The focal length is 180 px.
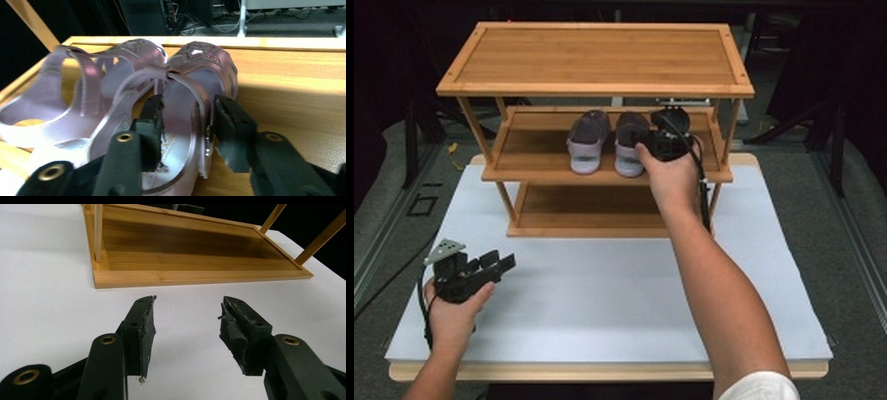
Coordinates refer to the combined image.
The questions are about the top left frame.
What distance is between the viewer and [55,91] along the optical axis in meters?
0.159

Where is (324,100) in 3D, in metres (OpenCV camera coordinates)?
(0.128, 0.002, 0.148)

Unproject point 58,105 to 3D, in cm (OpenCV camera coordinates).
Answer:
(-10.6, 0.7, 16.3)

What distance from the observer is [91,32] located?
132.2cm

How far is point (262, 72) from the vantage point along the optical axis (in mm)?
184

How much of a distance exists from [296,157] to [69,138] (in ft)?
0.421

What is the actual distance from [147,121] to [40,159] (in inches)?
4.69

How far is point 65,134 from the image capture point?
4.64 inches

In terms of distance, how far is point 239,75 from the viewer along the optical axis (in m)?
0.188

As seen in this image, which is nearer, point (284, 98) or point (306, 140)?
point (306, 140)

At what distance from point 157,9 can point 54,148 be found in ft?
4.988

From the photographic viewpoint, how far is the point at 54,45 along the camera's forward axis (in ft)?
0.997

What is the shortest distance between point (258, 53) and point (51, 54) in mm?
208

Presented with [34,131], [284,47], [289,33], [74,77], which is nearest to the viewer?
[34,131]

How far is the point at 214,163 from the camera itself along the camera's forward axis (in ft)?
0.430

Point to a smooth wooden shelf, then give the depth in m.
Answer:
(294, 81), 0.167 m

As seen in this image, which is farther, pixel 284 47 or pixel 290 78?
pixel 284 47

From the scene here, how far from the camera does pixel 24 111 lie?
0.142 meters
